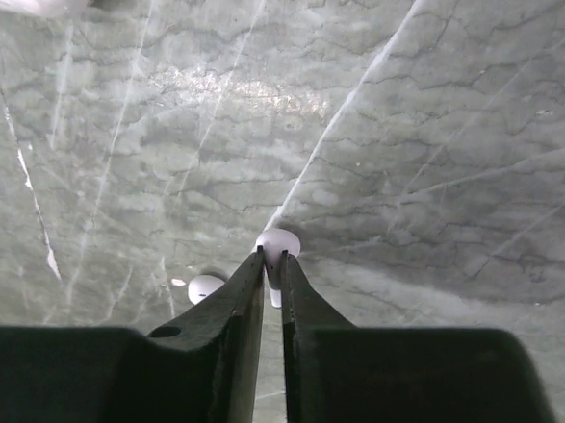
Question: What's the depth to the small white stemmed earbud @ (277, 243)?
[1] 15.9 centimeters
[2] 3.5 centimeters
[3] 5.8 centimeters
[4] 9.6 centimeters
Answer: 1

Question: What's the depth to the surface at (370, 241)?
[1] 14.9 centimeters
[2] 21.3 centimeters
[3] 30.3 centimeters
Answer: 1

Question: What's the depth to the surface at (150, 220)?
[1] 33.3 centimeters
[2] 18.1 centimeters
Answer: 2

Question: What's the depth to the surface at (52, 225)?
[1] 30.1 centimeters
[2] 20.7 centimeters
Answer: 2

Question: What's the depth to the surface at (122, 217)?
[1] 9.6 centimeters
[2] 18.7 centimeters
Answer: 2

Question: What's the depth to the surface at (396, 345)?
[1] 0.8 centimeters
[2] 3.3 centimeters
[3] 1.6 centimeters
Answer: 2

